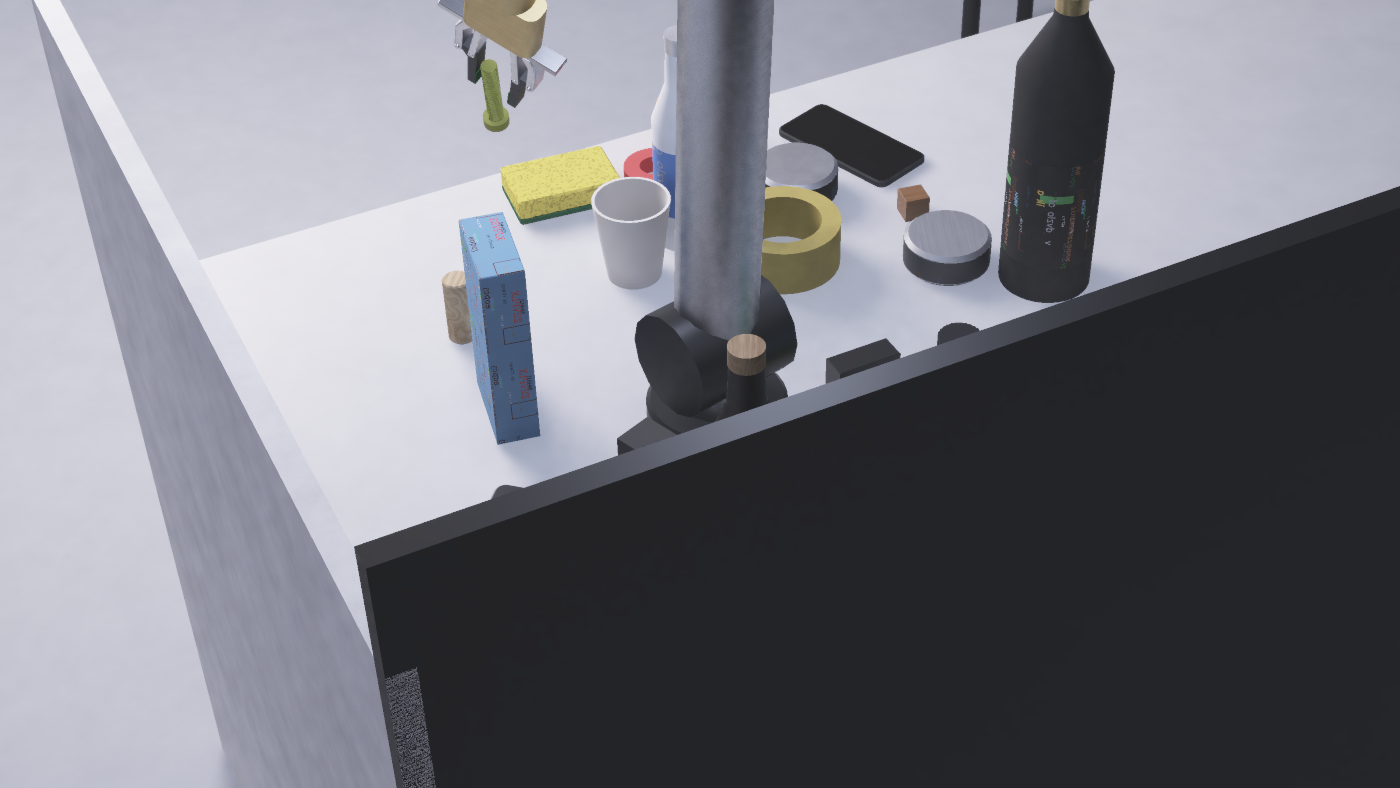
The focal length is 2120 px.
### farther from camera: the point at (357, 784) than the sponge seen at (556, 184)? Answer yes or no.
no

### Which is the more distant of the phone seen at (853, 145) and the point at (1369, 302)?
the phone seen at (853, 145)

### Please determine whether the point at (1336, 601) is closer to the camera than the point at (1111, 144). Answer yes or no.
yes

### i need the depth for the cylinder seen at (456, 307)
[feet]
6.5 feet

